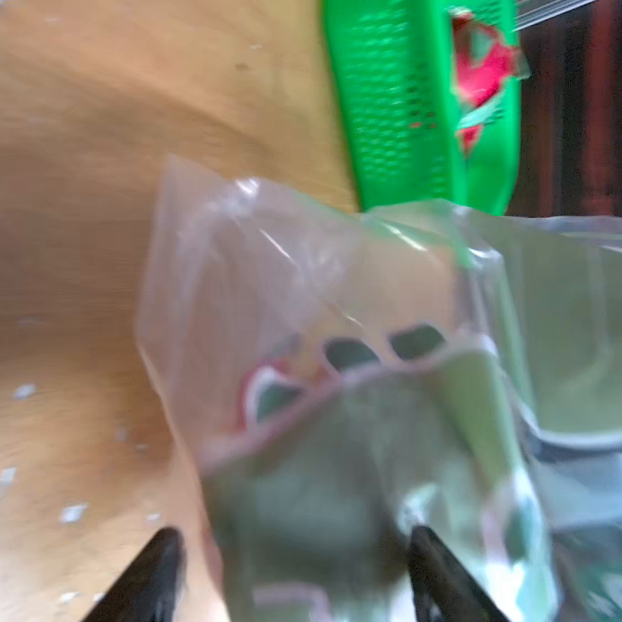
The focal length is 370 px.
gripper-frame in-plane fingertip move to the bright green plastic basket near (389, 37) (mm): 71 right; 144 up
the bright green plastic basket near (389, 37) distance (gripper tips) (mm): 299
